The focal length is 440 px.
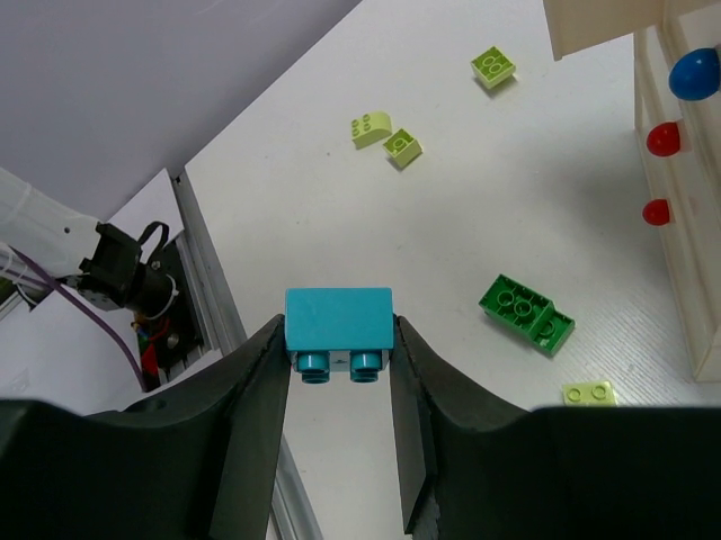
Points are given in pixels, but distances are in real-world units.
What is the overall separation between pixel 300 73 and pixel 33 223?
457 mm

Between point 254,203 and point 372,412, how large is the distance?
35.8 centimetres

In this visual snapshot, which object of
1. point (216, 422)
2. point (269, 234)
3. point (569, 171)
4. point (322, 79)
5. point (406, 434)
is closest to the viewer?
point (216, 422)

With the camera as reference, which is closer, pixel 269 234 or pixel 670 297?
pixel 670 297

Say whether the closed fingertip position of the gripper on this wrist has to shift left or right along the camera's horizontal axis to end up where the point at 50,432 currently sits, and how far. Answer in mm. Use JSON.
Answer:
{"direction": "left", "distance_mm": 20}

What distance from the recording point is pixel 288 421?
437 mm

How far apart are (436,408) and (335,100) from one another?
625 millimetres

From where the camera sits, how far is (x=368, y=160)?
1.785 feet

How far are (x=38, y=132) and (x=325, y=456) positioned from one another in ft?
2.206

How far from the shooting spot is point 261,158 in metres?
0.663

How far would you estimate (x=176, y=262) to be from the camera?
639 millimetres

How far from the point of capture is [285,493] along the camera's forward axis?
0.406 meters

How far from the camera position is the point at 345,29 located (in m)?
0.707

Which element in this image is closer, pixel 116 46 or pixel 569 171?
pixel 569 171

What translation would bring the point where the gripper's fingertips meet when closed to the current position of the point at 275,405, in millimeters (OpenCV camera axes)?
(-16, 17, -36)

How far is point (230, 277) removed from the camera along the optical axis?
57.8 centimetres

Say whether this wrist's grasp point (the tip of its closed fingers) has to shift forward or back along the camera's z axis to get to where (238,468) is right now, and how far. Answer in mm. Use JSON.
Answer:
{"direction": "back", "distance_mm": 70}

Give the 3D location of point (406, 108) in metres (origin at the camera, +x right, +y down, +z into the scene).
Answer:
(0.057, -0.211, 0.552)

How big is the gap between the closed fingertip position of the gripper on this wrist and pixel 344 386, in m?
0.288

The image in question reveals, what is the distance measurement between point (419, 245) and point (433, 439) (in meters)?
0.395

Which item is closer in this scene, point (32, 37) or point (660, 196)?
point (660, 196)

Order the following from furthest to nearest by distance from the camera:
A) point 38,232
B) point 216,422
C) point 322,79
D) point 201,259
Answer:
1. point 322,79
2. point 201,259
3. point 38,232
4. point 216,422

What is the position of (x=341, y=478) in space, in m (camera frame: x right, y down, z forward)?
(-0.017, 0.177, 0.384)

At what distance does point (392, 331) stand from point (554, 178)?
1.133ft

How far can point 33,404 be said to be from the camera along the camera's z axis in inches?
1.38

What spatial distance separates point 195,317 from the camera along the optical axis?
1.865 ft

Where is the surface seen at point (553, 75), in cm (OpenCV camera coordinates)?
(20.3, -21.2, 46.1)
